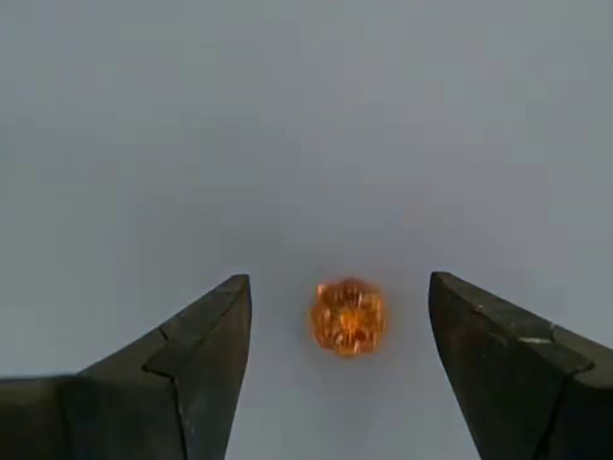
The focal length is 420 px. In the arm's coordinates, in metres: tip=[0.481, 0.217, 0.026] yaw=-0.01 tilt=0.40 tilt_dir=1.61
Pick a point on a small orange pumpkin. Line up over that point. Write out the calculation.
Small orange pumpkin: at (348, 317)
Spot straight below the gripper: (336, 293)
Gap right in the image ≈ 0.003 m
Gap up in the image ≈ -0.007 m
Image right, in the arm's axes = (cos(yaw), sin(yaw)) = (cos(-0.01), sin(-0.01)) = (1.000, -0.010)
Image up, in the arm's axes = (-sin(yaw), cos(yaw)) = (0.010, 1.000)
Move = gap right * image right + gap up * image up = 0.003 * (1.000, -0.010) + (-0.007) * (0.010, 1.000) = (0.003, -0.007) m
Target = tip + move = (0.481, 0.217) + (0.003, -0.007) = (0.484, 0.210) m
Distance to move = sqrt(0.003^2 + (-0.007)^2) = 0.008 m
Lined up already (within 0.02 m)? 0.008 < 0.02, so yes
